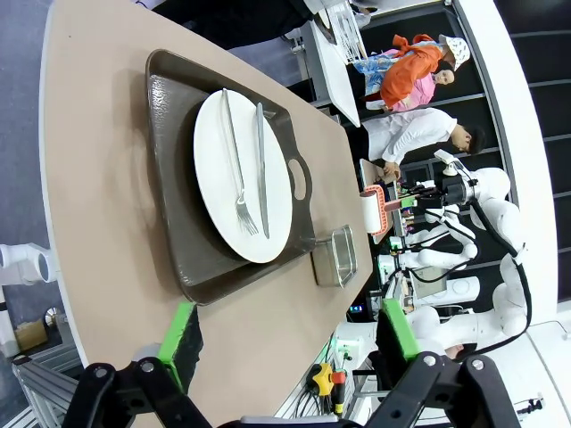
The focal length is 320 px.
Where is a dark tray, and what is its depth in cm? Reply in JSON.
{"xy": [211, 271], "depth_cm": 37.7}
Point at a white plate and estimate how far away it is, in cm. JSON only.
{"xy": [215, 164], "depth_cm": 39.9}
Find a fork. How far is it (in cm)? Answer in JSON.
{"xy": [244, 218], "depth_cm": 44.6}
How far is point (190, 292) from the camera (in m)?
0.323
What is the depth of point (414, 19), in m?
3.544
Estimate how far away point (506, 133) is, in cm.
343.1
